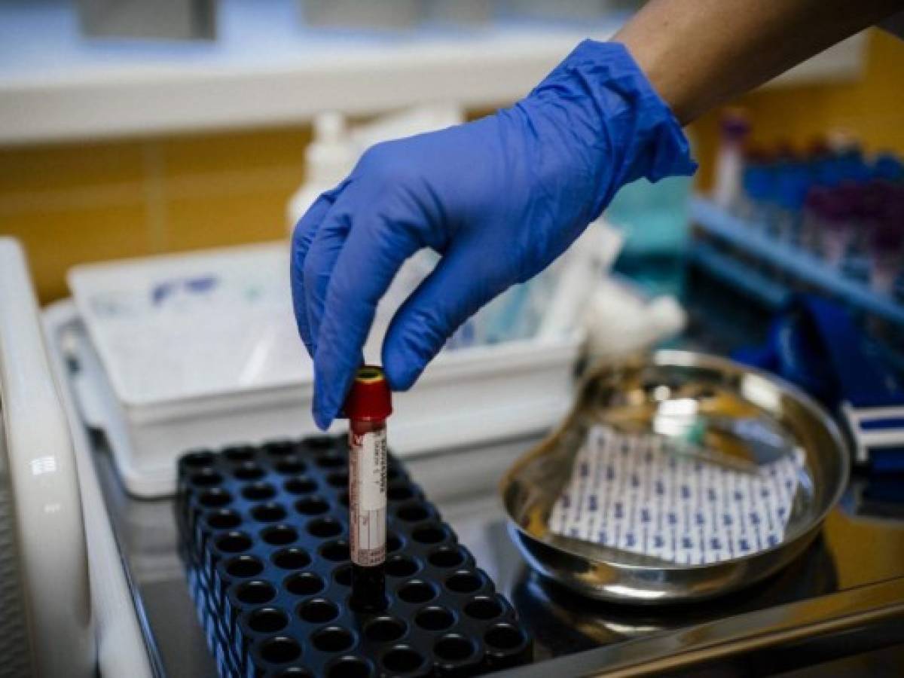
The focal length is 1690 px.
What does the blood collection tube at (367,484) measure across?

about 0.014m

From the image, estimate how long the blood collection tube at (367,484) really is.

about 0.093m

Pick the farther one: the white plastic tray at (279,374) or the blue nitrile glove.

the white plastic tray

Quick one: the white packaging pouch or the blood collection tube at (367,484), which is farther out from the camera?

the white packaging pouch

